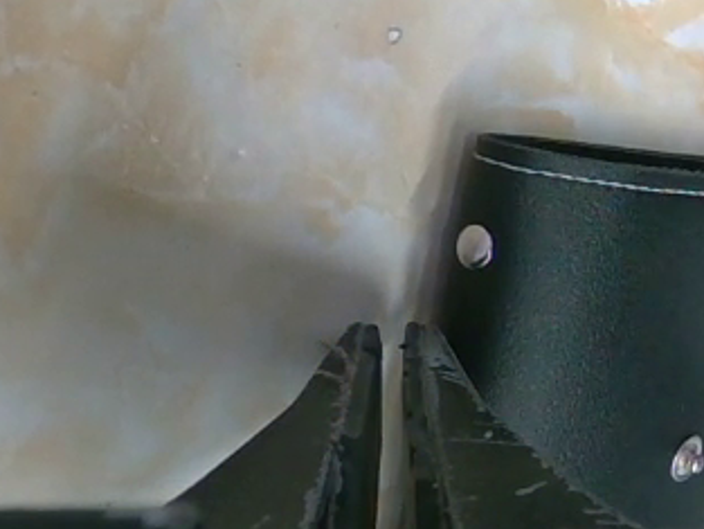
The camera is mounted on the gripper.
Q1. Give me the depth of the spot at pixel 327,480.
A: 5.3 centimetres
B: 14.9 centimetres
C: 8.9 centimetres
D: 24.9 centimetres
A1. C

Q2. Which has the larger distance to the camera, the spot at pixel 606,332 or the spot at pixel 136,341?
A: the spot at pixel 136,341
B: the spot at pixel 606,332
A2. B

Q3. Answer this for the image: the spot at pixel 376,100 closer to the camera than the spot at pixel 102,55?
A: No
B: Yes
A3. A

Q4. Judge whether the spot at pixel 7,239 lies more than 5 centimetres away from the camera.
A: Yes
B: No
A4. A

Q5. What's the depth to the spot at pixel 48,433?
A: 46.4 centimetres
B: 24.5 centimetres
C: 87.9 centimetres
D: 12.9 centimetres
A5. D

